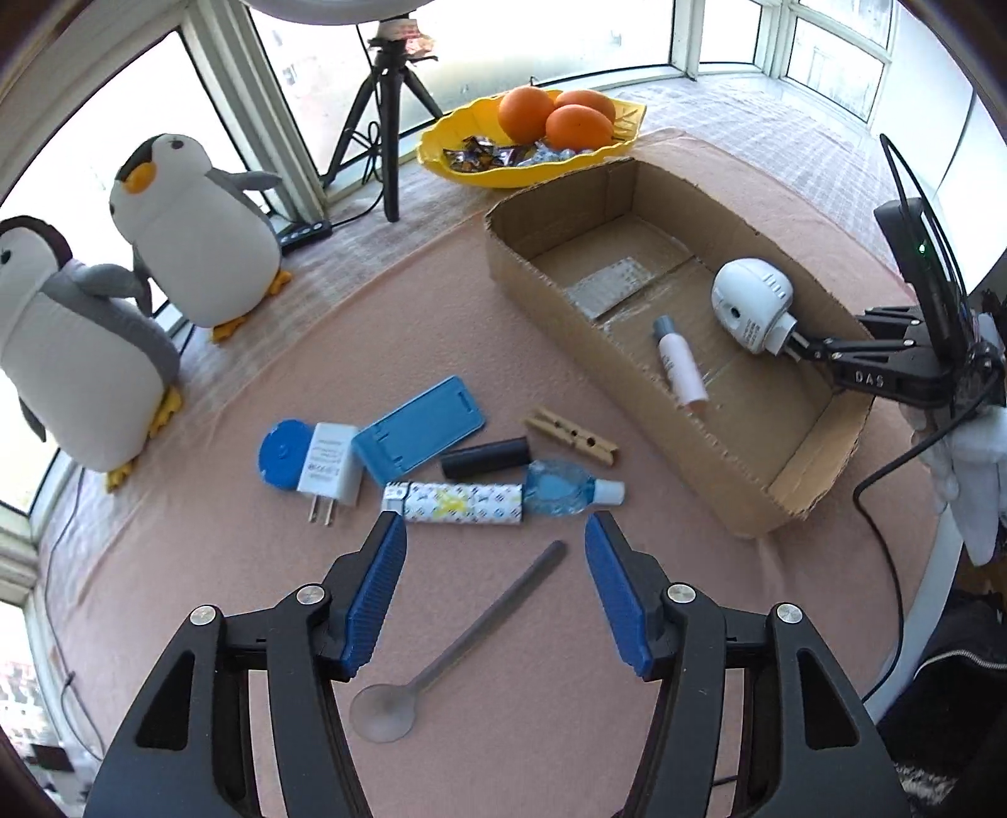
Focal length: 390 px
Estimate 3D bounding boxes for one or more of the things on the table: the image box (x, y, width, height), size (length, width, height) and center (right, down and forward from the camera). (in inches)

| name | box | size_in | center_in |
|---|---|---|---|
| blue plastic case | [352, 376, 133, 110] | [3.0, 1.3, 0.8] | [-2.0, 0.6, 9.1] |

